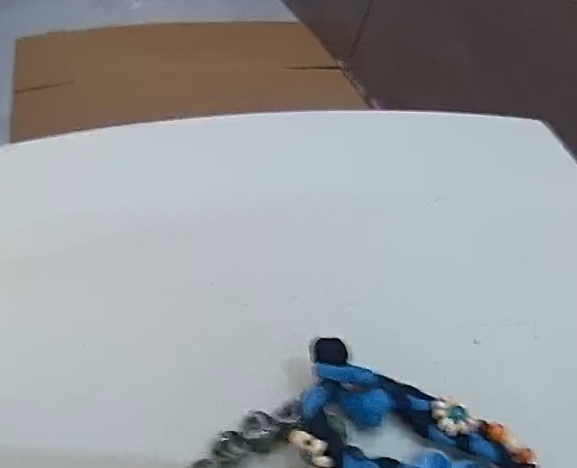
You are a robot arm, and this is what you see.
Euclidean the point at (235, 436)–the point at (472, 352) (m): 0.085
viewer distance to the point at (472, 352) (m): 0.169
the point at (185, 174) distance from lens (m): 0.194
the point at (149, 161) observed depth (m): 0.196
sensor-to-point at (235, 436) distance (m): 0.129
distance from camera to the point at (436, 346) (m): 0.167
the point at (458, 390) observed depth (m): 0.158
